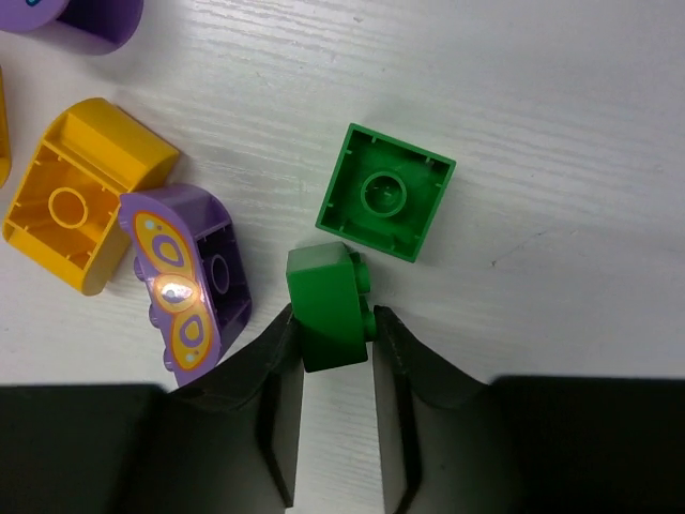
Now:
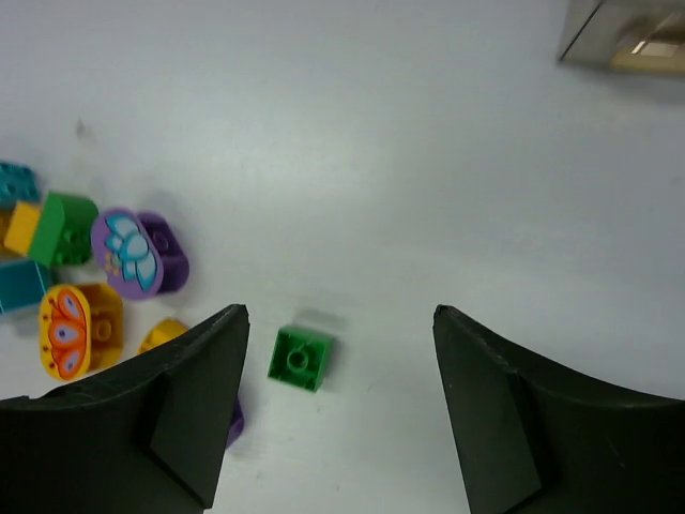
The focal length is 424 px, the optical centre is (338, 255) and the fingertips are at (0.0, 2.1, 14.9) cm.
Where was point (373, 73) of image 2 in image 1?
out of view
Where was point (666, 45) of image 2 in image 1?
out of view
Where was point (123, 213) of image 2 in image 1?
out of view
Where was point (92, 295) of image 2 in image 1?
out of view
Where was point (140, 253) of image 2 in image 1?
out of view
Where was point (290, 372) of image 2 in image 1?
[359, 220]
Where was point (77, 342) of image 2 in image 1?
out of view
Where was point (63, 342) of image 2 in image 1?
out of view
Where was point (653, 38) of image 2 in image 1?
out of view
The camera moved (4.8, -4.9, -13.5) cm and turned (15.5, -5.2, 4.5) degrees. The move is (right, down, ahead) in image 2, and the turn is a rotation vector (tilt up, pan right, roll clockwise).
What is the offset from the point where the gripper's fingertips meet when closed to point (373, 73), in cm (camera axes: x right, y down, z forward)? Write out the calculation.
Same point in image 1: out of view, so can't triangulate
Depth ≈ 26.8 cm
Right of the camera = (x - centre x) * depth / focal length = (373 - 338) * 26.8 / 424 = 2.2 cm
Down from the camera = (y - centre y) * depth / focal length = (73 - 255) * 26.8 / 424 = -11.5 cm
From the fingertips = (right, down, depth) - fingertips = (2.2, -11.5, 26.8) - (0.0, 2.1, 14.9) = (2.2, -13.6, 11.9) cm
Is that point where the fingertips would close? no
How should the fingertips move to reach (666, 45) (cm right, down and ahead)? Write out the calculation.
Same point in image 1: out of view, so can't triangulate
Depth ≈ 20.6 cm
Right of the camera ≈ 16.2 cm
Down from the camera ≈ -10.4 cm
From the fingertips = (right, down, depth) - fingertips = (16.2, -10.4, 20.6) - (0.0, 2.1, 14.9) = (16.2, -12.5, 5.7) cm
Is that point where the fingertips would close? no
